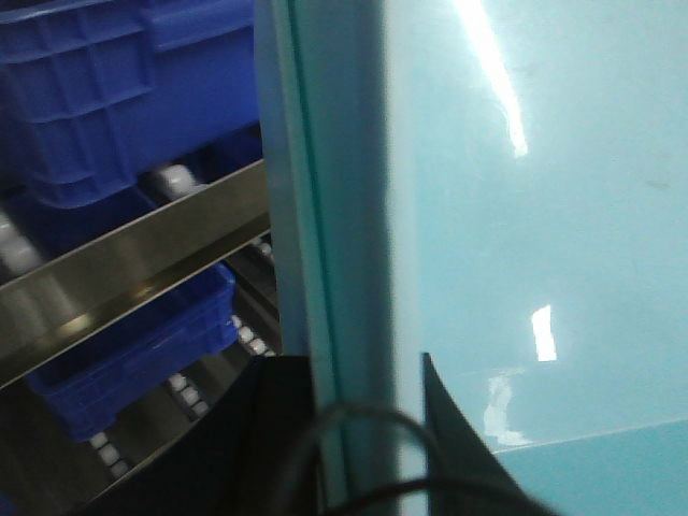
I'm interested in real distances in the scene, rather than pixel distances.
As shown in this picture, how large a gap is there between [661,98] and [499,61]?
7.6cm

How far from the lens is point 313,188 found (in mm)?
88

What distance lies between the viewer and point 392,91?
0.074 meters

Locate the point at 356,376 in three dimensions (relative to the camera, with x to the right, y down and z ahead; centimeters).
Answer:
(0.4, 2.3, 8.5)

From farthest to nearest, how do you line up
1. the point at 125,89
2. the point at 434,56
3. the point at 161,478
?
the point at 125,89, the point at 434,56, the point at 161,478

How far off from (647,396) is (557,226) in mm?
81

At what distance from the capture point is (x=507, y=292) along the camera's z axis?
0.533 ft

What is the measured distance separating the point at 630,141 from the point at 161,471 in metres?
0.170

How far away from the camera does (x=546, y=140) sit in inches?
6.26

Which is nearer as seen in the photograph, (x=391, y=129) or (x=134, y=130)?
(x=391, y=129)

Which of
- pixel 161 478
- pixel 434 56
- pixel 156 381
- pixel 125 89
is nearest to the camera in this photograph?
pixel 161 478

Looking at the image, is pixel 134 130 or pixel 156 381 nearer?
pixel 134 130

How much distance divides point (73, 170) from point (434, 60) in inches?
14.15

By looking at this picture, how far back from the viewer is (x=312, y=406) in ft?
0.295

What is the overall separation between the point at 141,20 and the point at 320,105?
347 millimetres

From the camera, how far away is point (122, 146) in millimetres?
434

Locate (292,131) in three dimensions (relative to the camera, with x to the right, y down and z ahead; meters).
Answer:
(-0.006, -0.017, 0.089)

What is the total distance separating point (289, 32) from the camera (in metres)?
0.089

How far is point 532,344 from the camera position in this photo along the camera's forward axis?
0.558 ft

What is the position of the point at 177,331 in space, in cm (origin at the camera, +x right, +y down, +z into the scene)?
(-23.9, 15.2, 83.5)

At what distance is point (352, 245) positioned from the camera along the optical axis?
0.083m

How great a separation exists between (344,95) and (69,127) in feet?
1.226

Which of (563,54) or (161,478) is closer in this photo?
(161,478)
